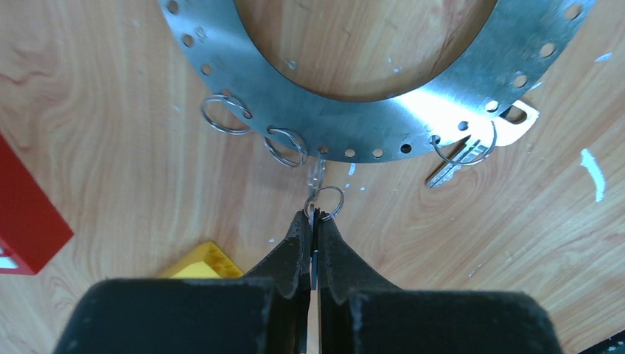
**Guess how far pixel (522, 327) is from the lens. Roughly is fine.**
Maybe 0.03 m.

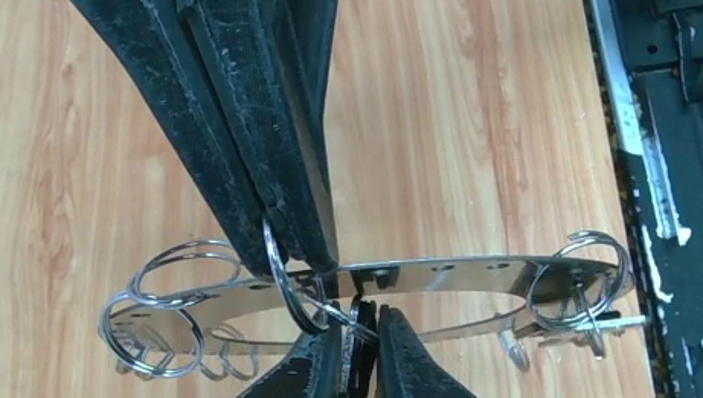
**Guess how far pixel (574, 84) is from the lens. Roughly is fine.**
Maybe 0.41 m.

